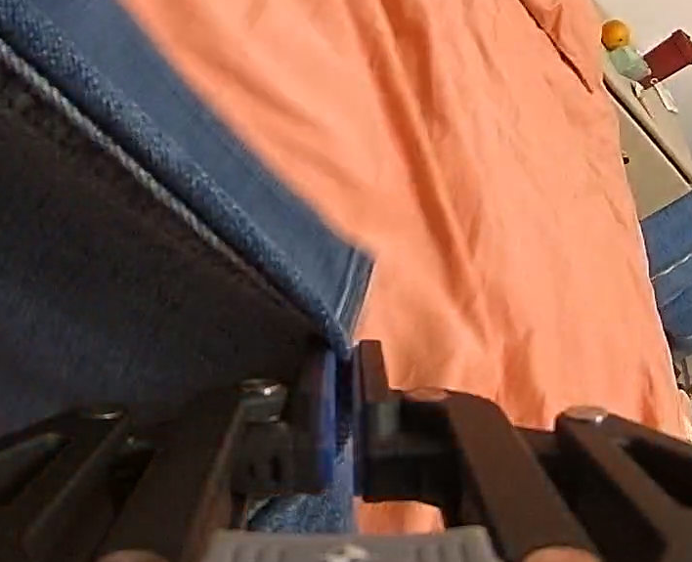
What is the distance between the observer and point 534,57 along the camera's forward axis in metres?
0.821

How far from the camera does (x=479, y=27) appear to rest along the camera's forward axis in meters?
0.729

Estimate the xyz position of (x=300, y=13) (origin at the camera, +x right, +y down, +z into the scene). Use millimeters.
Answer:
(-33, -189, 496)

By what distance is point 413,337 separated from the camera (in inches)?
16.74

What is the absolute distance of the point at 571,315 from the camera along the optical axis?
1.891 feet

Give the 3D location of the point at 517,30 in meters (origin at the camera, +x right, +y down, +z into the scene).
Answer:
(0.204, -0.292, 0.814)

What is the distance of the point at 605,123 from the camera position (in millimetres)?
1001

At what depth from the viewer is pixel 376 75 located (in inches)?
20.63

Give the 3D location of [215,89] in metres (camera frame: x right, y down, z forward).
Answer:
(-0.076, -0.110, 0.409)

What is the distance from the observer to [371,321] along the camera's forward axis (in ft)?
1.372

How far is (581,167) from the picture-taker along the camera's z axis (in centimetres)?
77.0

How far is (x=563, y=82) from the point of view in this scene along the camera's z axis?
88.3cm

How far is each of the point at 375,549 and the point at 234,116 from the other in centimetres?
37.2
